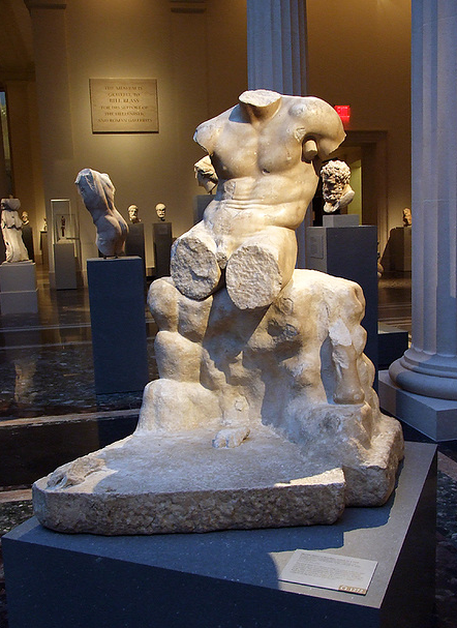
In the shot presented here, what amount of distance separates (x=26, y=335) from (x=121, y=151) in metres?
7.78

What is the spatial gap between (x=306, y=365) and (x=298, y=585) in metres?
0.89

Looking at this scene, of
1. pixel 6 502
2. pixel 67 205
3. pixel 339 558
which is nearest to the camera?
pixel 339 558

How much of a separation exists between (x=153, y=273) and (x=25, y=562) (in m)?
14.1

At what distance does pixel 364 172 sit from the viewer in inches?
688

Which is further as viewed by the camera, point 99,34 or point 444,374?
point 99,34

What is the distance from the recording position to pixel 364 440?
2.51 m

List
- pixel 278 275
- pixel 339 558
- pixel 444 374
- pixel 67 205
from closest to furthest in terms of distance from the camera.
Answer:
pixel 339 558, pixel 278 275, pixel 444 374, pixel 67 205

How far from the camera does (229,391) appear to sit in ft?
9.42

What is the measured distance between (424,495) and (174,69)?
588 inches

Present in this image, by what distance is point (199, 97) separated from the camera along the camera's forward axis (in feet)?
53.3

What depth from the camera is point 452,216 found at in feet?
15.6

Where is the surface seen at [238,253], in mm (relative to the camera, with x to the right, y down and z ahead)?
(36, -222, 2651)

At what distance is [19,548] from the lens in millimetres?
2260

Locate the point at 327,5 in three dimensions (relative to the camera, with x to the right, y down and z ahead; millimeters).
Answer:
(2269, -7080, 16424)

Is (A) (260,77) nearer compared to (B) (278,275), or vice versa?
(B) (278,275)

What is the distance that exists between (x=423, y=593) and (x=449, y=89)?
3.31 metres

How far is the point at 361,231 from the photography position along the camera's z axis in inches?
214

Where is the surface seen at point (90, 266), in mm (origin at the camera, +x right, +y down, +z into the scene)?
(-1206, -415, 6244)

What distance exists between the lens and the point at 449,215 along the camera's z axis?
4764 millimetres

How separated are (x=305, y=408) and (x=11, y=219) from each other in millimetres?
10612

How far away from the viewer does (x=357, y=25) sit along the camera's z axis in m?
16.6

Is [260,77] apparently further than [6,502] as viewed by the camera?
Yes
